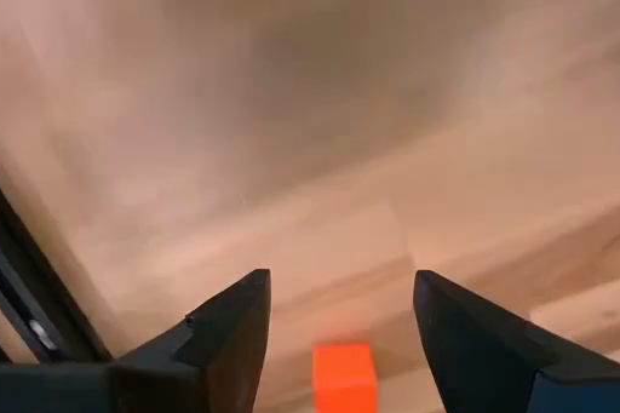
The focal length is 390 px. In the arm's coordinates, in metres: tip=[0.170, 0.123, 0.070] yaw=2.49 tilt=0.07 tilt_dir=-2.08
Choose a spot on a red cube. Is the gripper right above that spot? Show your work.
Red cube: pixel (344, 385)
Going straight down, the gripper lands at: (336, 212)
Offset right in the image ~ 0.003 m
Offset up in the image ~ -0.082 m
Image right, in the arm's axes = (cos(yaw), sin(yaw)) = (cos(2.49), sin(2.49)) = (-0.795, 0.606)
Image up, in the arm's axes = (-sin(yaw), cos(yaw)) = (-0.606, -0.795)
Move = offset right * image right + offset up * image up = 0.003 * (-0.795, 0.606) + (-0.082) * (-0.606, -0.795) = (0.047, 0.067) m
New position = tip + move = (0.170, 0.123) + (0.047, 0.067) = (0.217, 0.190) m
Length of the move = sqrt(0.047**2 + 0.067**2) = 0.082 m
Lined up (within 0.02 m)? 0.082 >= 0.02, so no
